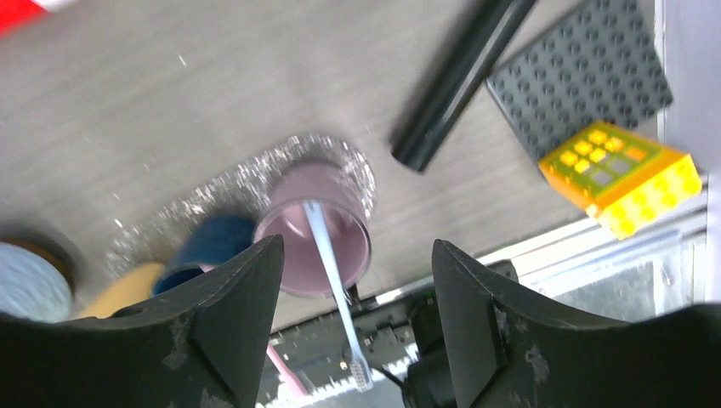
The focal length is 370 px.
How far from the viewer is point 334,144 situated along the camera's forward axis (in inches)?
13.19

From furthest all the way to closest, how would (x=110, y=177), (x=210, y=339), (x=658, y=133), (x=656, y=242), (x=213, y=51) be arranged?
(x=656, y=242) → (x=658, y=133) → (x=110, y=177) → (x=213, y=51) → (x=210, y=339)

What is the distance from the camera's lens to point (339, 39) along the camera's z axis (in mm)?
296

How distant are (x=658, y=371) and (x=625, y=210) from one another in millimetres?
269

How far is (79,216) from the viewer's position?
349mm

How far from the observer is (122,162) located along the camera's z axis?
0.329 meters

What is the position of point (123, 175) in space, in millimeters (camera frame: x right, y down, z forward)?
(-219, -27, 334)

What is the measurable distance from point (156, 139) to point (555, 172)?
352mm

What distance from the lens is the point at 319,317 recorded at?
43.0 cm

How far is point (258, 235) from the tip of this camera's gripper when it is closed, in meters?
0.141

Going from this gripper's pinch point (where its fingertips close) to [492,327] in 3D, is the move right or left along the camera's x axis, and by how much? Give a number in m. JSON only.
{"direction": "right", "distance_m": 0.032}

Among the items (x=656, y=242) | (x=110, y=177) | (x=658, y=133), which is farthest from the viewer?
(x=656, y=242)

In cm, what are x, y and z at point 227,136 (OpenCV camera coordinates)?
(-12.0, -6.1, 32.5)

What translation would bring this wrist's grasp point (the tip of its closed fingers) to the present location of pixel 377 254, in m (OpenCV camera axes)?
(0.019, 0.036, 0.244)

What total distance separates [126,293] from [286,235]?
146mm

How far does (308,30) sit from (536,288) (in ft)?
1.208

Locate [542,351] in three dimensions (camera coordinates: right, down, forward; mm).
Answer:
(29, 24, 60)

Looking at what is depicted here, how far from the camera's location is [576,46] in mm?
301

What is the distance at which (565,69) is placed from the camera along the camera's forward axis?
1.013 feet

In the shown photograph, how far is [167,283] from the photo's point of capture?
0.964ft

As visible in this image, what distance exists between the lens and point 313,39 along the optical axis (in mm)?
295

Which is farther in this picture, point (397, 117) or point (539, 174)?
point (539, 174)

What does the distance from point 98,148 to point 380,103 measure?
0.826 ft

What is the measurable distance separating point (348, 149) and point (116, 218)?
0.235 m

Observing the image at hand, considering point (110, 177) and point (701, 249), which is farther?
point (701, 249)

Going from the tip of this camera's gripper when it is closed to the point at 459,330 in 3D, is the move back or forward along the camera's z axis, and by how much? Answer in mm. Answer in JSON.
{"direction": "back", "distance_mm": 40}

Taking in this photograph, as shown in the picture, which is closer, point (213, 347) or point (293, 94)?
point (213, 347)
